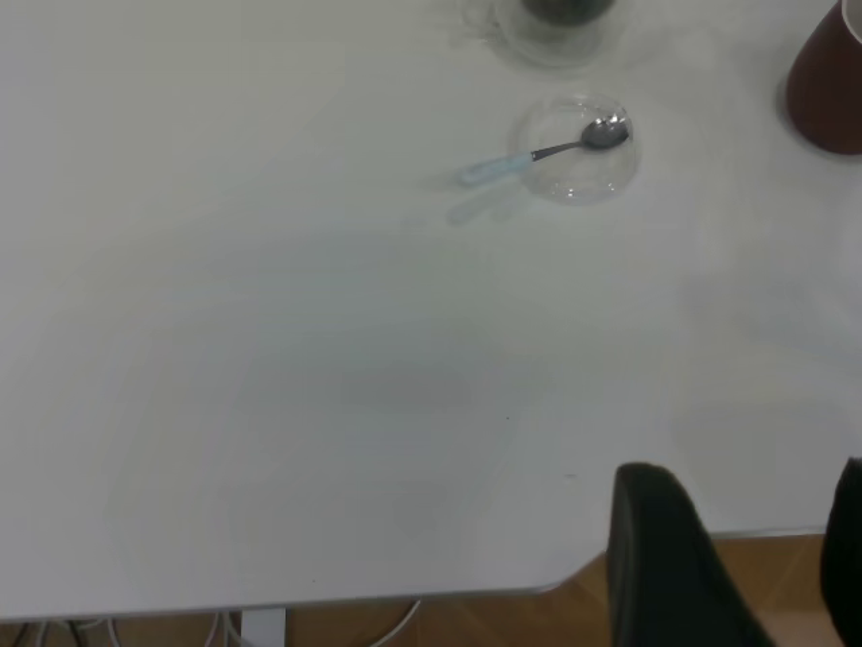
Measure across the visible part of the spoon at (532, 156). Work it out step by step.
True span ~ 12.2 cm
Edge pixels: (461, 181), (628, 125)
Span in the image = sqrt((628 - 461)**2 + (181 - 125)**2) = 176 px
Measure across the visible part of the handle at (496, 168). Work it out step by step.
True span ~ 5.0 cm
Edge pixels: (460, 180), (531, 157)
Span in the image = sqrt((531 - 460)**2 + (180 - 157)**2) = 75 px
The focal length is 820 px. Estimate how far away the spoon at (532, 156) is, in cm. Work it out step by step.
Depth = focal length * true span / span in the image = 820 * 12.2 / 176 = 56.8 cm
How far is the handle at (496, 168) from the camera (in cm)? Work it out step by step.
Depth = focal length * true span / span in the image = 820 * 5.0 / 75 = 54.7 cm
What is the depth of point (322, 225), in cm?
53.4
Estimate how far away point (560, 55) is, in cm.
59.6
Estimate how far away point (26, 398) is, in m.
0.481
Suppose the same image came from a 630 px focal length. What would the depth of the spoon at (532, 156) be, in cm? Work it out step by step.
Depth = focal length * true span / span in the image = 630 * 12.2 / 176 = 43.7 cm
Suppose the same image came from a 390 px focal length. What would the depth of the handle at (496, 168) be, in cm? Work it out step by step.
Depth = focal length * true span / span in the image = 390 * 5.0 / 75 = 26.0 cm
